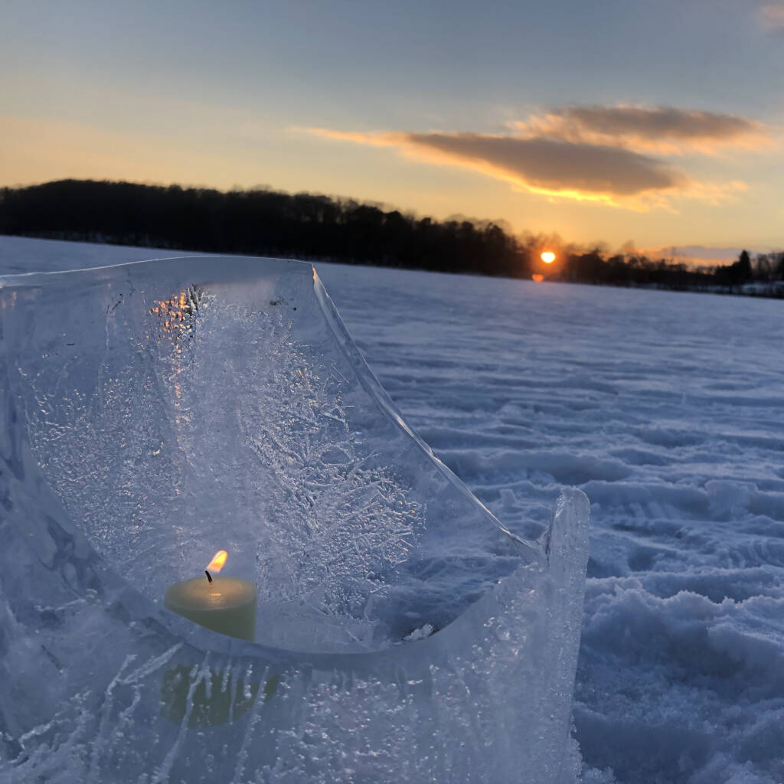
**Question:** I need the width of the lit candle at column 217, row 601. No need to be exact. Write numbers in words.
**Answer:** fifty-two millimetres

**Question:** What's the distance to the lit candle at column 217, row 601 from the camera position? No need to be exact. Write numbers in words.
**Answer:** five hundred ninety-three millimetres

